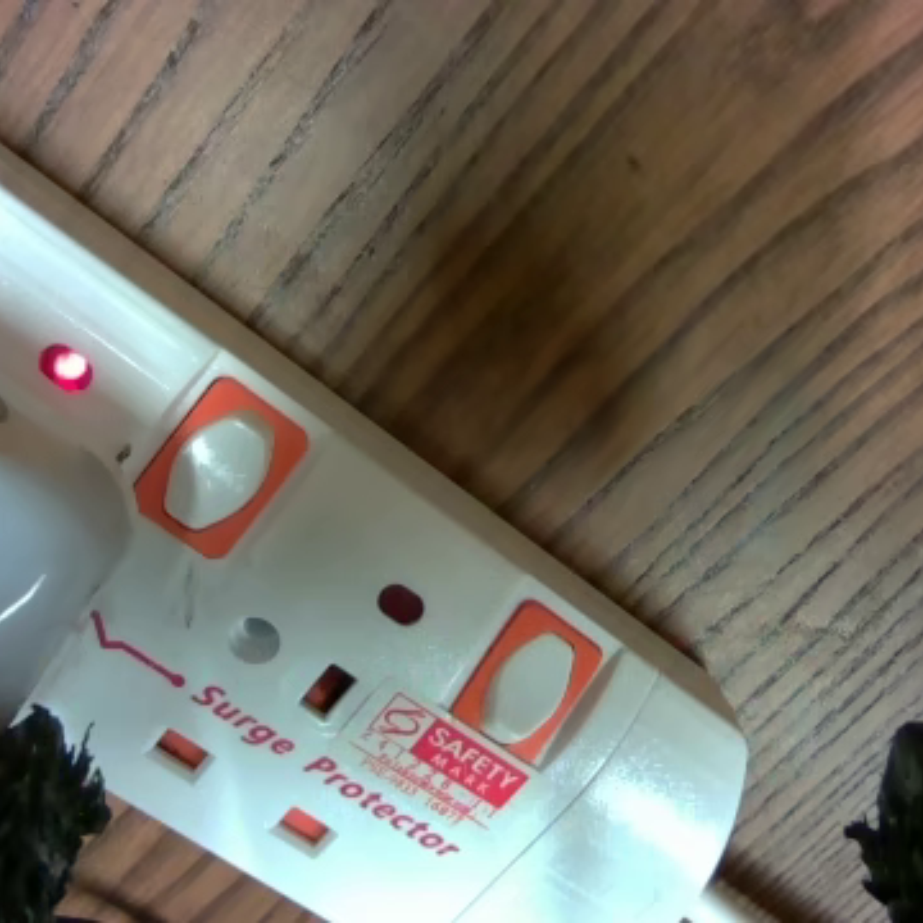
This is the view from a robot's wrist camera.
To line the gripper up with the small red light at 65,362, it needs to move 6 centimetres left.
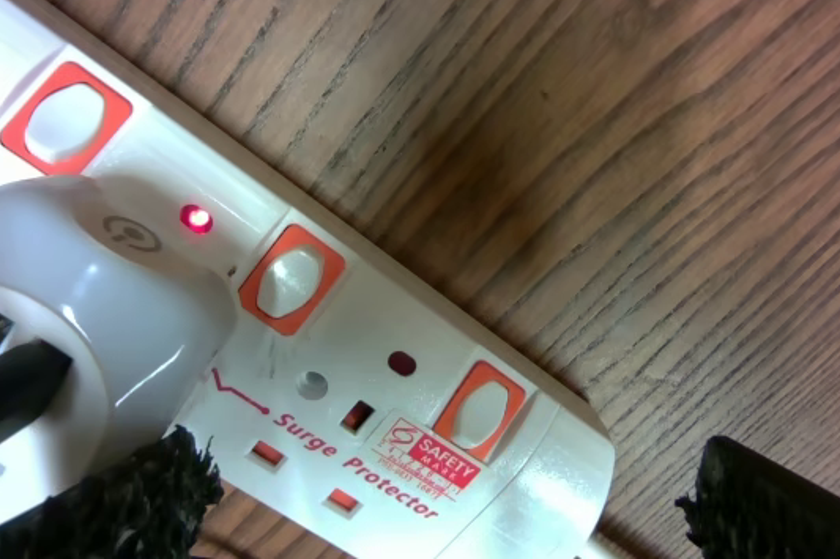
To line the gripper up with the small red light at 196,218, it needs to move 6 centimetres left.
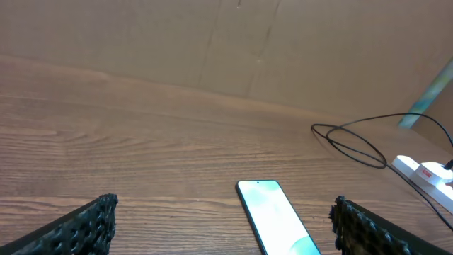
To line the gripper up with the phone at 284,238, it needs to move 7 centimetres right.
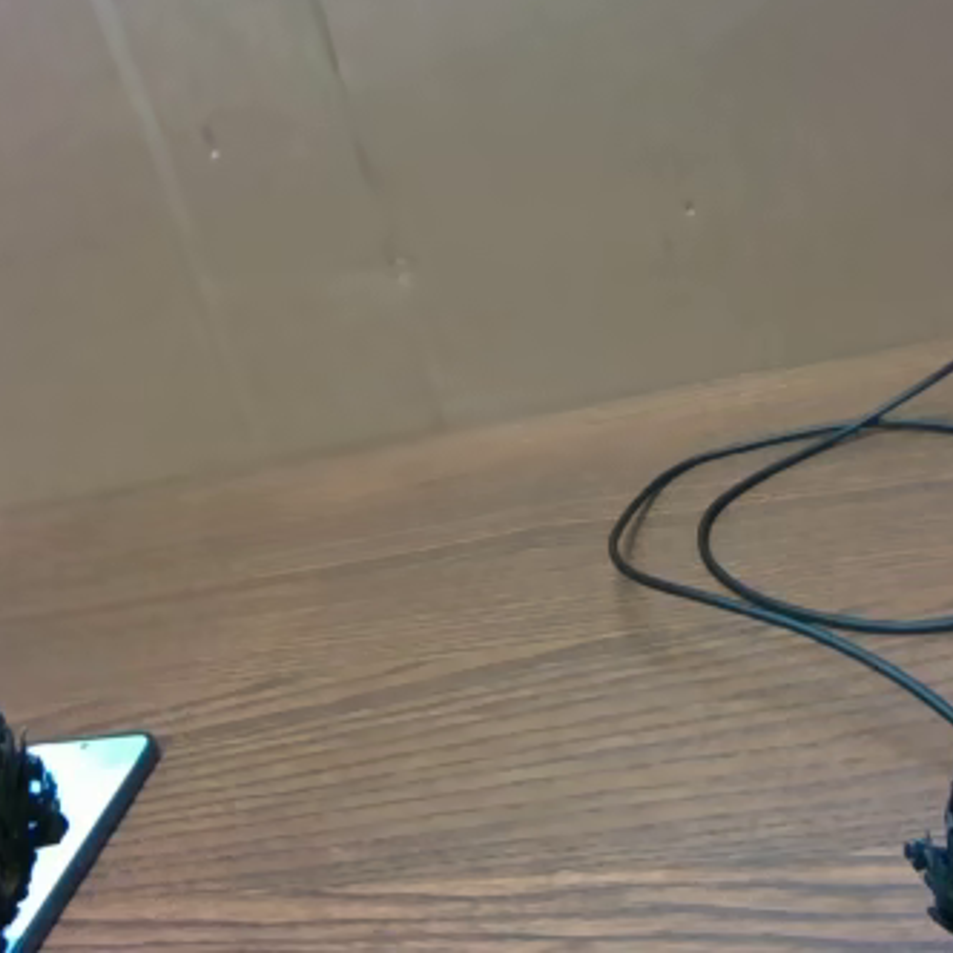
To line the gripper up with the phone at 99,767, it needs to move 18 centimetres left.
